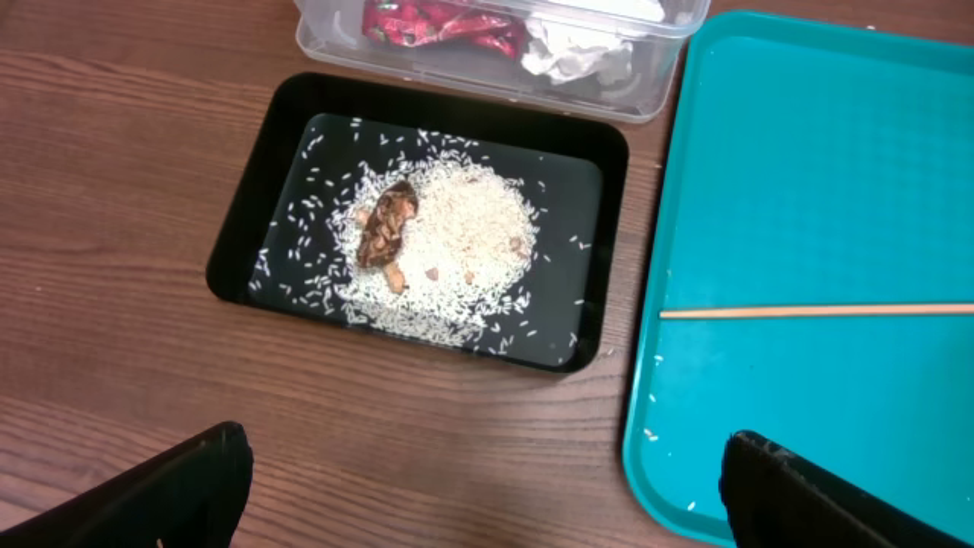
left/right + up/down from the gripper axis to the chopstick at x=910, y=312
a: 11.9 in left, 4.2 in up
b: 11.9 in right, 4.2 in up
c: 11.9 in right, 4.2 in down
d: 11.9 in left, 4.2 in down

c

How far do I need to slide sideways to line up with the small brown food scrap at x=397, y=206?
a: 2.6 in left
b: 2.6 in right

a

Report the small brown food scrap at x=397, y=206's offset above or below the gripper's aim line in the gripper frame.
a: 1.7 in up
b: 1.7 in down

b

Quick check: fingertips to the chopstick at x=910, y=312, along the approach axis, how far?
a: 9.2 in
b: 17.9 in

a

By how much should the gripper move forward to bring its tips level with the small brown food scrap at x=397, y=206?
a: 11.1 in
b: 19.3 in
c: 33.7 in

a

